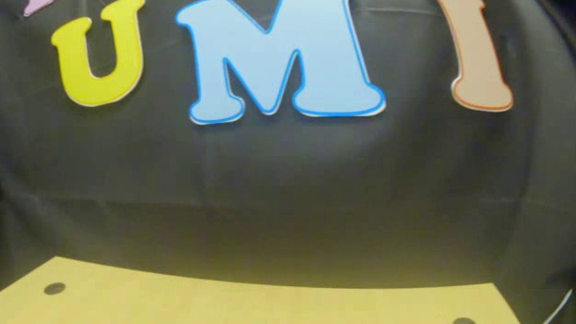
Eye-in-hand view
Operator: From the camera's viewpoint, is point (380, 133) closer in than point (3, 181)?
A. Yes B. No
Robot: A
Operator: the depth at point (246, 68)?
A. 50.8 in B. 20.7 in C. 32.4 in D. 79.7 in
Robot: B
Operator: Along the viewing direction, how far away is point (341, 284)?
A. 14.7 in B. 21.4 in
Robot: B
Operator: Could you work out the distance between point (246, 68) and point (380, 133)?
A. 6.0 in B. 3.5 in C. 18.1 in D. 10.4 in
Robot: D
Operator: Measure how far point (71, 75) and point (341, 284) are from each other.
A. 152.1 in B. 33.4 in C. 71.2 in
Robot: B
